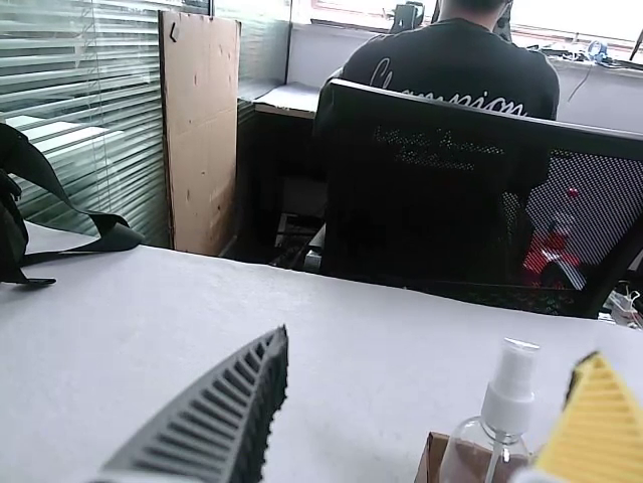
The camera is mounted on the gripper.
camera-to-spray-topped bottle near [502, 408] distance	219 millimetres
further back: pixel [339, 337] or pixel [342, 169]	pixel [342, 169]
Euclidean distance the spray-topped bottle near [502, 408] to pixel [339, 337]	234 millimetres
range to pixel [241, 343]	418 millimetres
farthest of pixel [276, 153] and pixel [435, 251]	pixel [276, 153]
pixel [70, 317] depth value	423 millimetres
